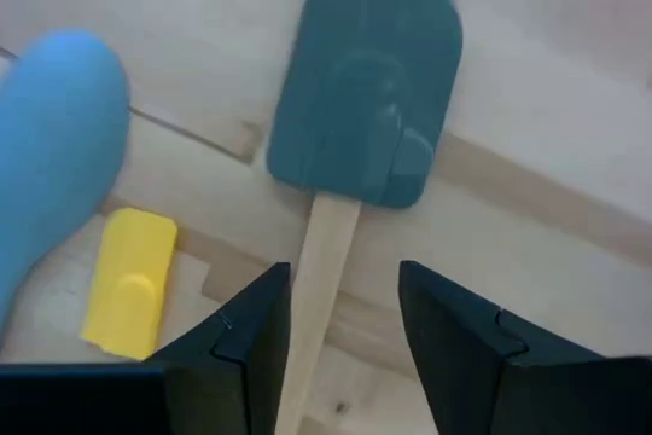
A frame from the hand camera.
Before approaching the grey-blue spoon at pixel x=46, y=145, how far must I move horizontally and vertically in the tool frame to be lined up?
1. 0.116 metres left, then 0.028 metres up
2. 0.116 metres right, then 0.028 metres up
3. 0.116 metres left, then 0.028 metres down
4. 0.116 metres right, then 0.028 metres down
1
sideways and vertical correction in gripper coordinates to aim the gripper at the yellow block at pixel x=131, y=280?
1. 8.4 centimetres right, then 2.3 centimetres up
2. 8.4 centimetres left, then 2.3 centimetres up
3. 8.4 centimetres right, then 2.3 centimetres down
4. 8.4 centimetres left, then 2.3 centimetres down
4
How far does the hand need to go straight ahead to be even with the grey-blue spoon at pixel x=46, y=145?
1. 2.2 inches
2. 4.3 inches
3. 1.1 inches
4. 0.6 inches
1
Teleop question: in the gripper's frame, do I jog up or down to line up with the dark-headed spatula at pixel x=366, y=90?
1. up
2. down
1
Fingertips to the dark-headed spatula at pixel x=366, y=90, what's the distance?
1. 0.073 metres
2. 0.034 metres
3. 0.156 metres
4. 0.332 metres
1
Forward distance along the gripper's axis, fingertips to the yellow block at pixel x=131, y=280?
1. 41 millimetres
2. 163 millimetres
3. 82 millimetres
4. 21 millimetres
1
